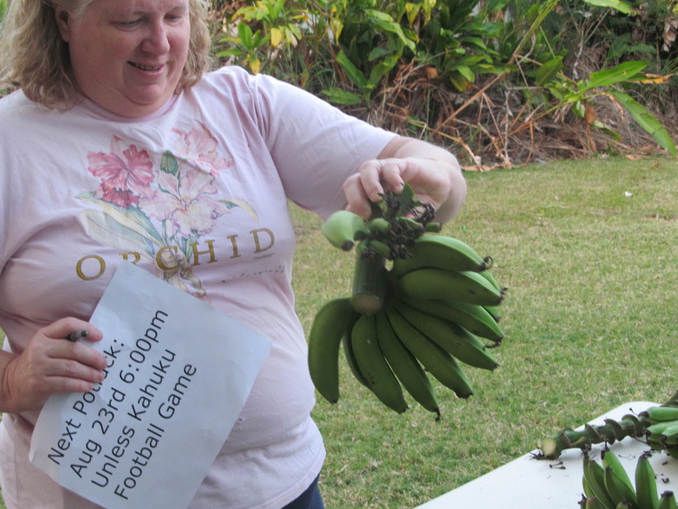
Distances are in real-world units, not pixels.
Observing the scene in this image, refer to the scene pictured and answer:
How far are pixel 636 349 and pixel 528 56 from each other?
485cm

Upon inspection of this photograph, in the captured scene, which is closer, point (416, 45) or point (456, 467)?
point (456, 467)

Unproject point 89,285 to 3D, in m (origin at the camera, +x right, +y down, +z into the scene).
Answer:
(-0.43, 0.05, 1.44)

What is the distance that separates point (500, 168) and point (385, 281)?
22.5 ft

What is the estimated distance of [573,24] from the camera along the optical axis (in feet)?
29.3

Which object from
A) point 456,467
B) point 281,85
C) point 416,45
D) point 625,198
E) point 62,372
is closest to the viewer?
point 62,372

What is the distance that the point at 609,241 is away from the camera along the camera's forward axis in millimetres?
5845

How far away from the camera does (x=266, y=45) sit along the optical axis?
7943 millimetres

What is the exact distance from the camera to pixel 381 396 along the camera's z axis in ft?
4.67

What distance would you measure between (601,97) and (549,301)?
4478mm

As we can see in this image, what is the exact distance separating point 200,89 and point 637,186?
6.15 meters

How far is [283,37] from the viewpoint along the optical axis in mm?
7564

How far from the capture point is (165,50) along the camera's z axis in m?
1.50

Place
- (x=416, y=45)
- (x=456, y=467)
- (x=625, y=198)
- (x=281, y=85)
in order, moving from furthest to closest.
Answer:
(x=416, y=45)
(x=625, y=198)
(x=456, y=467)
(x=281, y=85)

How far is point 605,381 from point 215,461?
2.86 meters

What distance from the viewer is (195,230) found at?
4.93ft

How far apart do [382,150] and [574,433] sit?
0.77 meters

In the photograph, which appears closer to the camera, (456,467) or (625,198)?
(456,467)

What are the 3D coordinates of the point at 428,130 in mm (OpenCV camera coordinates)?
(887, -1232, 8200)

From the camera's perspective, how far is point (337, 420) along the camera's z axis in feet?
12.3

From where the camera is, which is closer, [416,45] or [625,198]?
[625,198]

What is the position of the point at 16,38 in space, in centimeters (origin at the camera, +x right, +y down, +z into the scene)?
(-62, -41, 158)

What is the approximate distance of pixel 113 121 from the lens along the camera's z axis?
1.54 m
